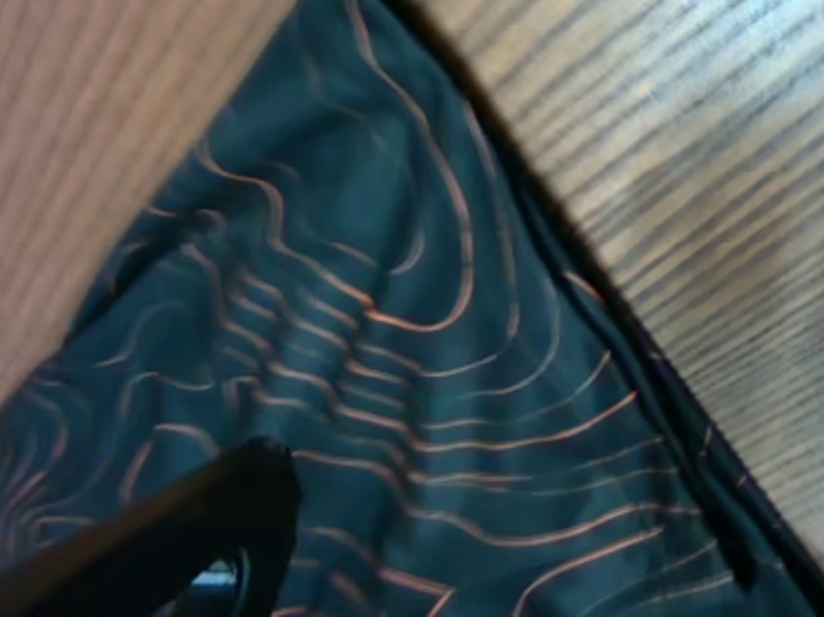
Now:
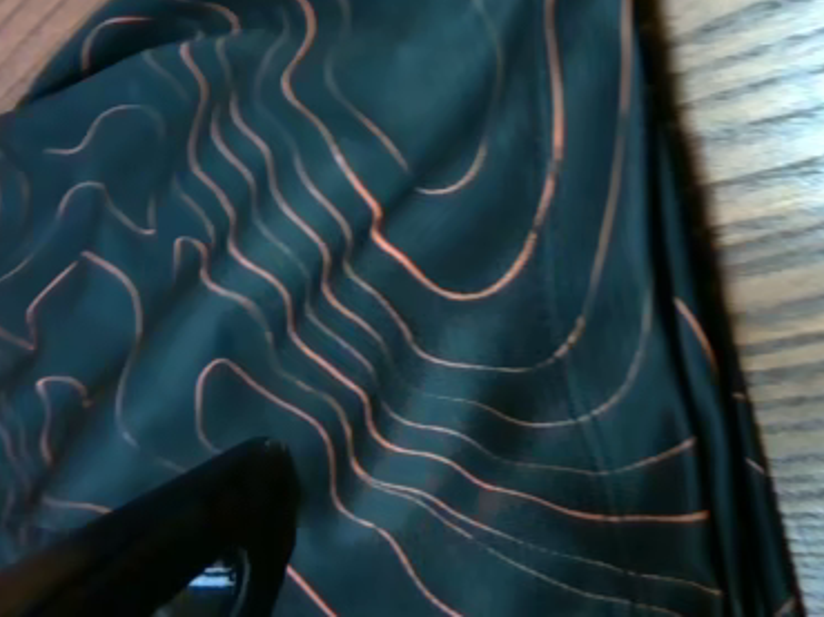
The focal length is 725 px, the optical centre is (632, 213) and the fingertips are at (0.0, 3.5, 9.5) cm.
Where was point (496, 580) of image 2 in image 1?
[535, 509]
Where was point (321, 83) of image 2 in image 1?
[299, 232]
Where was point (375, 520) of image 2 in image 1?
[442, 509]
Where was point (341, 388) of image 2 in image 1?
[384, 429]
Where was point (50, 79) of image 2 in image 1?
[87, 311]
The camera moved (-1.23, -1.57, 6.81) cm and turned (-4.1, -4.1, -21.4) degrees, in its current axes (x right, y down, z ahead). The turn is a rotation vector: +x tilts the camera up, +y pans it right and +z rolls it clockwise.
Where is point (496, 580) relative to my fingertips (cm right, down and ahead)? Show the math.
In image 1: (535, 509)
Lens distortion: small
Without the rotation = (535, 509) rotated by (4.1, 4.1, 21.4) degrees = (500, 404)
Shift in y = 404 − 580 = -176 px
Pixels from centre = 404 − 213 = 191 px
Depth = (focal length × move down − pixels from centre × move ahead) ÷ shift = (725 × (-1.57) − 191 × 6.81) ÷ (-176) = (-1138.25 − 1300.71) ÷ (-176) = -2438.96 ÷ (-176) = 13.9 cm
Right of the camera = (x − centre x) × depth ÷ focal length = (496 − 632) × 13.9 ÷ 725 = -2.6 cm
Down from the camera = (y − centre y) × depth ÷ focal length = (580 − 213) × 13.9 ÷ 725 = 7.0 cm
Offset = (right, down, depth) − fingertips = (-2.6, 7.0, 13.9) − (0.0, 3.5, 9.5) = (-2.6, 3.5, 4.4) cm
Would the fingertips close on that exact spot? no
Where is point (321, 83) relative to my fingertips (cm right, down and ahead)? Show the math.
In image 1: (299, 232)
Lens distortion: small
Without the rotation = (299, 232) rotated by (4.1, 4.1, 21.4) degrees = (382, 71)
Shift in x = 382 − 321 = 61 px
Pixels from centre = 382 − 632 = -250 px
Depth = (focal length × move right − pixels from centre × move ahead) ÷ shift = (725 × (-1.23) − (-250) × 6.81) ÷ 61 = (-891.75 − (-1702.5)) ÷ 61 = 810.75 ÷ 61 = 13.3 cm
Right of the camera = (x − centre x) × depth ÷ focal length = (321 − 632) × 13.3 ÷ 725 = -5.7 cm
Down from the camera = (y − centre y) × depth ÷ focal length = (83 − 213) × 13.3 ÷ 725 = -2.4 cm
Offset = (right, down, depth) − fingertips = (-5.7, -2.4, 13.3) − (0.0, 3.5, 9.5) = (-5.7, -5.9, 3.8) cm
Would the fingertips close on that exact spot? no
